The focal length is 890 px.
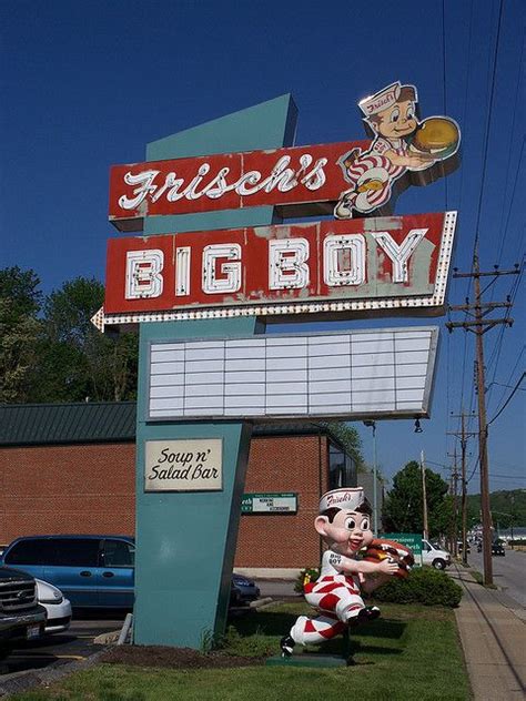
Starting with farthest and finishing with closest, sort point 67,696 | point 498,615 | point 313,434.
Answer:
1. point 313,434
2. point 498,615
3. point 67,696

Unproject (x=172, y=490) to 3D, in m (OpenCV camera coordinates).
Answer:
(-1.43, 2.22, 14.07)

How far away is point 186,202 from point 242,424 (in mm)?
3935

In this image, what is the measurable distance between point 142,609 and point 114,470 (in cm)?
2094

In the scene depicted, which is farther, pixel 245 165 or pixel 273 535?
pixel 273 535

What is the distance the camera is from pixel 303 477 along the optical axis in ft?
110

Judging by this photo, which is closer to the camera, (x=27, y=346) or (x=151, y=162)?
(x=151, y=162)

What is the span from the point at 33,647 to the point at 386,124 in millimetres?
10135

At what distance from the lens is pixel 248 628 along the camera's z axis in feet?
52.3

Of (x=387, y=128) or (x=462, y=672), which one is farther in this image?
(x=387, y=128)

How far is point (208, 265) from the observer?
14.5 m

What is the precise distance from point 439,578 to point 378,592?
1524 millimetres

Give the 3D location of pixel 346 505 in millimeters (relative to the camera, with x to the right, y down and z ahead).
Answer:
(1168, 2159, 12383)

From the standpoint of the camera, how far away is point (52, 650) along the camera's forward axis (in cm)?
1379

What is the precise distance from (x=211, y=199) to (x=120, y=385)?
50931 mm

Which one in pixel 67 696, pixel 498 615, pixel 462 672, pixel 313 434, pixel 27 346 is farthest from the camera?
pixel 27 346

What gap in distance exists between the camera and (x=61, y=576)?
18.3 meters

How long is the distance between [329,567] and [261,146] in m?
7.03

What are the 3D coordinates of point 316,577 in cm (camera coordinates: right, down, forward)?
(108, 455, 1780)

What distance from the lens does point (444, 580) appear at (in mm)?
21625

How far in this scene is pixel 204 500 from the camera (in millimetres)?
13898

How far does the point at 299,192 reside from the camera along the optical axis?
14.5 m

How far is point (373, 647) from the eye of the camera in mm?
14102
